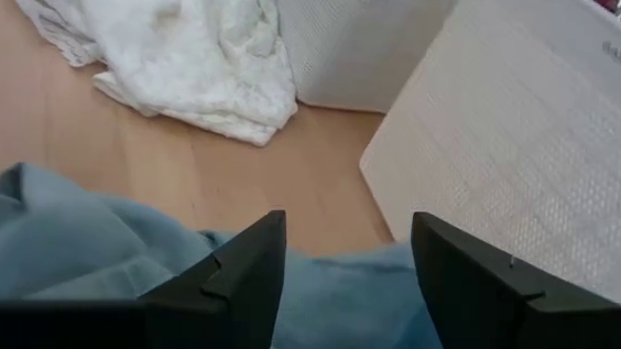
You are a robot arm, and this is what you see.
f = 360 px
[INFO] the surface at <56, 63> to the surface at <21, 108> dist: 6 centimetres
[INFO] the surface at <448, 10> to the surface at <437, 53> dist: 11 centimetres
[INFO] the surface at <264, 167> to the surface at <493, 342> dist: 25 centimetres
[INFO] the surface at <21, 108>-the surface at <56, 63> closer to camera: the surface at <21, 108>
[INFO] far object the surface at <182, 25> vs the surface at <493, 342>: the surface at <182, 25>
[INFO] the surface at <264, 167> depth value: 31 centimetres
